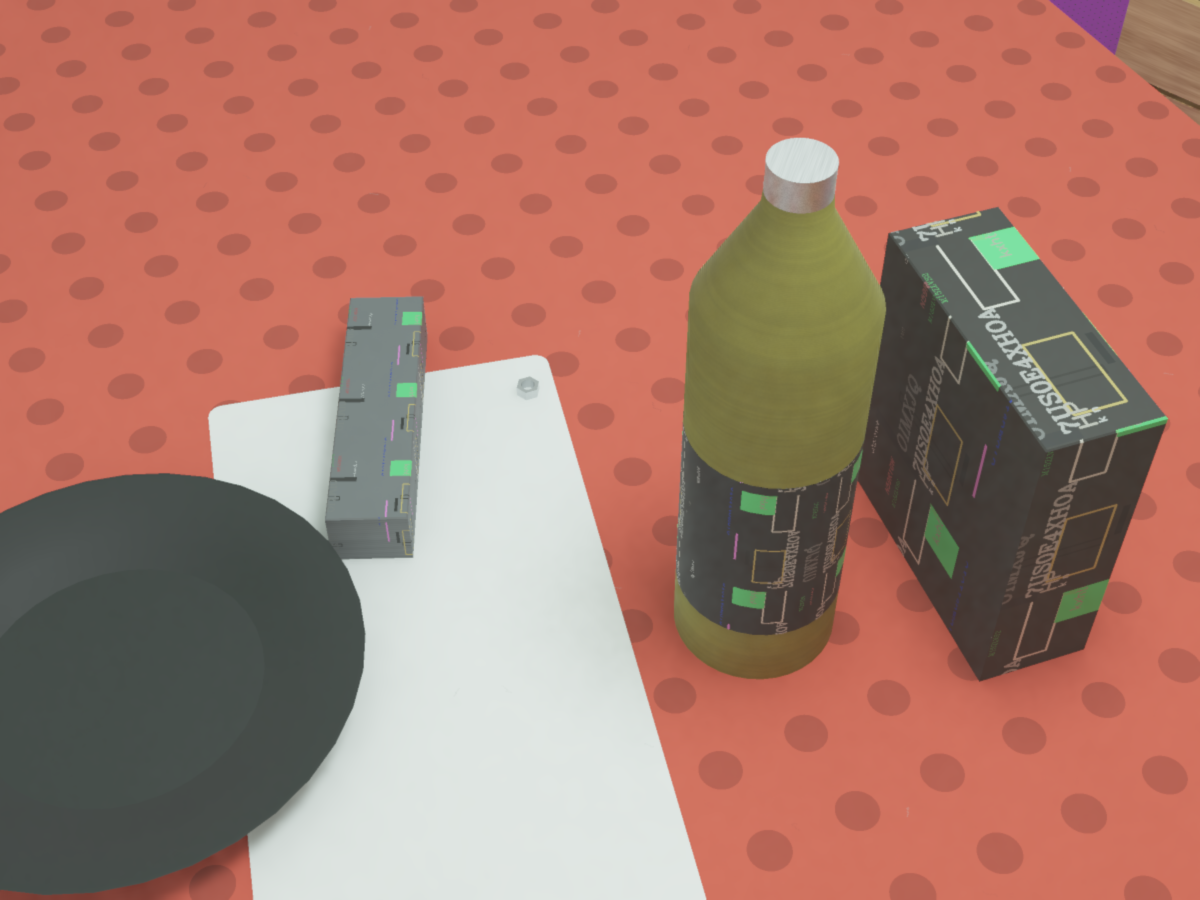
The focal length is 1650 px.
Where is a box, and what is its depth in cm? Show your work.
Pixel: (1001, 441)
Edge pixels: (887, 242), (1102, 598)
Size in the image = √((1102 − 887)² + (598 − 242)²) = 416 px
True size ≈ 21.5 cm
Distance = focal length × true size / size in the image = 1650 × 21.5 / 416 = 85.3 cm
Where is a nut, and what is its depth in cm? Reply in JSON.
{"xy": [527, 392], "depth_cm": 101.5}
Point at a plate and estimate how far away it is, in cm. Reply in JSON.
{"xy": [161, 675], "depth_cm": 87.8}
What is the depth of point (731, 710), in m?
0.87
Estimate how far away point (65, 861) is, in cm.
79.2
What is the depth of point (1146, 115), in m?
1.22
